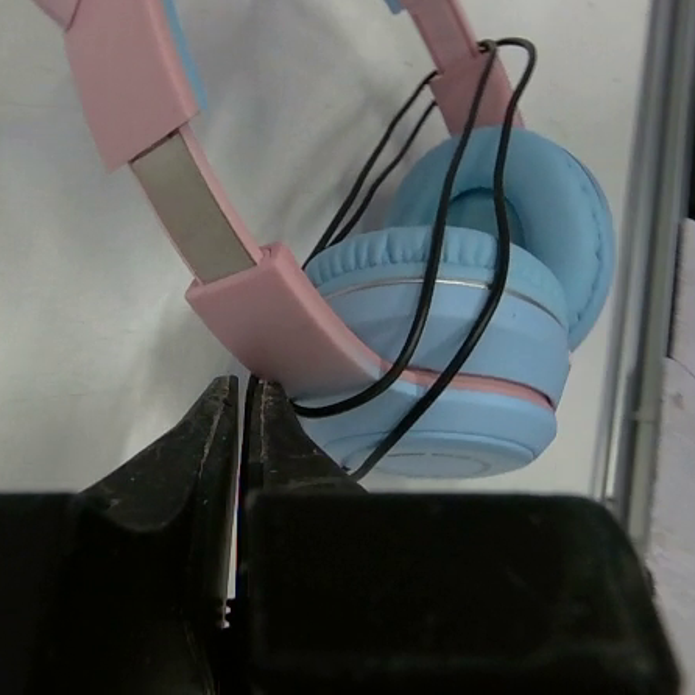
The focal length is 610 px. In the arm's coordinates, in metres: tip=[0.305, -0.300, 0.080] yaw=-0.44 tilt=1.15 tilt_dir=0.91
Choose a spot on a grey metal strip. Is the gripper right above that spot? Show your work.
Grey metal strip: pixel (189, 204)
Where the gripper would land: (172, 412)
Offset right in the image ≈ -0.025 m (measured parallel to the ground, though from here the point appears right of the landing spot)
Offset up in the image ≈ 0.035 m
Image right, in the arm's axes = (cos(yaw), sin(yaw)) = (cos(-0.44), sin(-0.44)) = (0.905, -0.426)
Image up, in the arm's axes = (-sin(yaw), cos(yaw)) = (0.426, 0.905)
Move = offset right × image right + offset up × image up = -0.025 × (0.905, -0.426) + 0.035 × (0.426, 0.905) = (-0.008, 0.042) m
Target = tip + move = (0.305, -0.300) + (-0.008, 0.042) = (0.297, -0.258) m
Distance to move = √((-0.008)² + 0.042²) = 0.043 m
Lined up (within 0.02 m)? 0.043 ≥ 0.02, so no
